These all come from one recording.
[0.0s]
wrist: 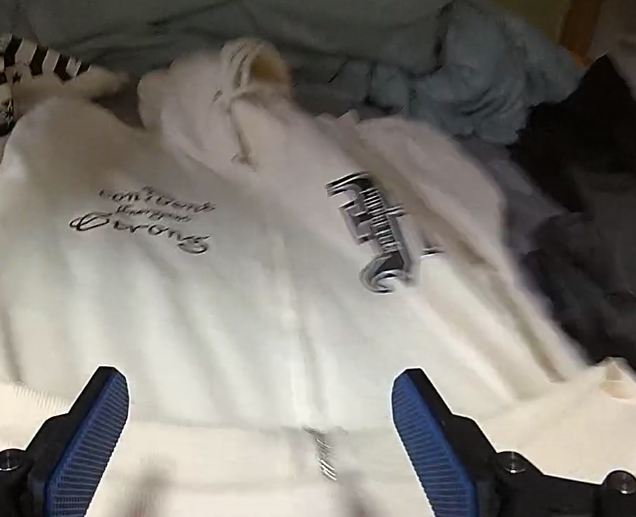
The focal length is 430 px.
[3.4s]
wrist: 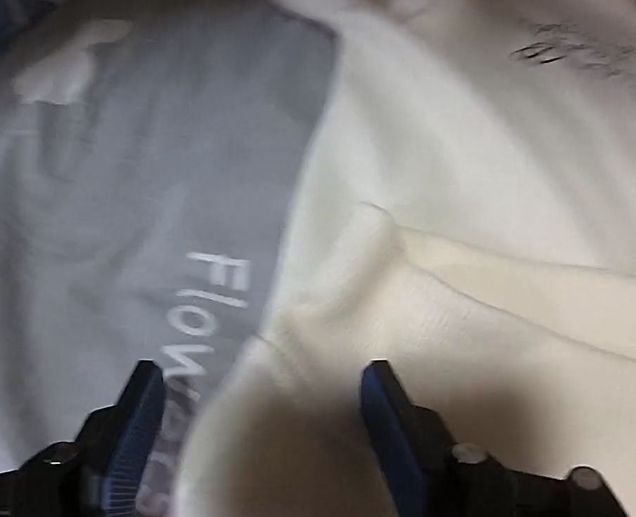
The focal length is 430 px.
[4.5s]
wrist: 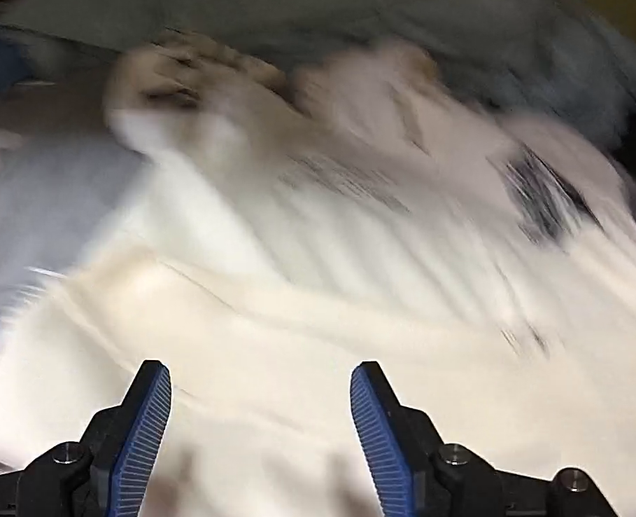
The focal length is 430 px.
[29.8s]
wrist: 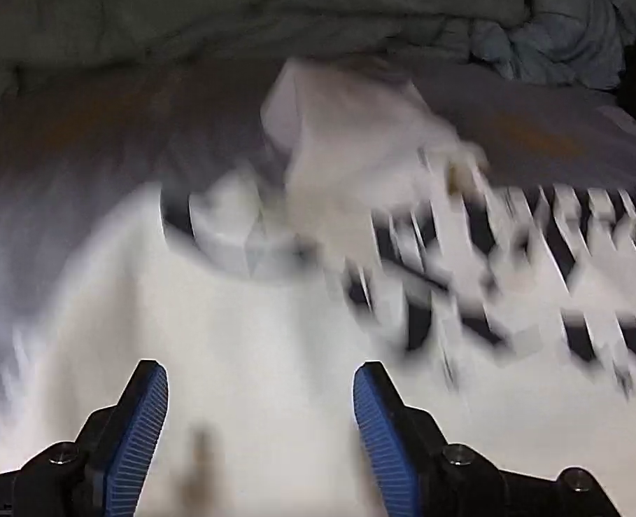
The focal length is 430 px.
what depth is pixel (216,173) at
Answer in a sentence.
The estimated depth of pixel (216,173) from the camera is 38.5cm.

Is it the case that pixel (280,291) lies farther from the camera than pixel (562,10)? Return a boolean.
false

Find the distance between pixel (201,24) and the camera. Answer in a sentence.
In this image, the depth of pixel (201,24) is roughly 62.8cm.

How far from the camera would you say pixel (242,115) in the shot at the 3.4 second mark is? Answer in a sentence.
Measured from the camera, pixel (242,115) in the shot at the 3.4 second mark is 22.1cm away.

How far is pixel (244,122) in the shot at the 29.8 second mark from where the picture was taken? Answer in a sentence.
From where the picture was taken, pixel (244,122) in the shot at the 29.8 second mark is about 48.3cm away.

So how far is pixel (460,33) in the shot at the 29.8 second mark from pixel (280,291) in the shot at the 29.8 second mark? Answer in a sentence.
The real-world distance between pixel (460,33) in the shot at the 29.8 second mark and pixel (280,291) in the shot at the 29.8 second mark is approximately 72.2cm.

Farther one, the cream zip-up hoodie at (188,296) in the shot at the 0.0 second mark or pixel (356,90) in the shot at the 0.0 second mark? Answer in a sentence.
Out of the cream zip-up hoodie at (188,296) in the shot at the 0.0 second mark and pixel (356,90) in the shot at the 0.0 second mark, the one further from the camera is pixel (356,90) in the shot at the 0.0 second mark.

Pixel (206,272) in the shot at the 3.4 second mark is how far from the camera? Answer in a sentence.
Looking through the camera, pixel (206,272) in the shot at the 3.4 second mark is about 16.6cm away.

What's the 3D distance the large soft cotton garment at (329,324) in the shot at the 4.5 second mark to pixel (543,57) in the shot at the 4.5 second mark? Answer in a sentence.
Pixel (543,57) in the shot at the 4.5 second mark lies at a distance from the large soft cotton garment at (329,324) in the shot at the 4.5 second mark of about 91.2cm.

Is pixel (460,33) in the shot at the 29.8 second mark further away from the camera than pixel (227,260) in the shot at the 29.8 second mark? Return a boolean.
true

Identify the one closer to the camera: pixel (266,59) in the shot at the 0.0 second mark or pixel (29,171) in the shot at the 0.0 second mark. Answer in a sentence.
Of pixel (266,59) in the shot at the 0.0 second mark and pixel (29,171) in the shot at the 0.0 second mark, the camera is closer to pixel (29,171) in the shot at the 0.0 second mark.

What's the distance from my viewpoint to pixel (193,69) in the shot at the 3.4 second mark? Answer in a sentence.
From the look of it, pixel (193,69) in the shot at the 3.4 second mark is 25.3cm from the camera.

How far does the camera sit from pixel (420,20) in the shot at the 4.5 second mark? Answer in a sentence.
From where the picture was taken, pixel (420,20) in the shot at the 4.5 second mark is about 70.2cm away.

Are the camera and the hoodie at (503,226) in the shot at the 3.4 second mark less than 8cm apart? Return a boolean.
false

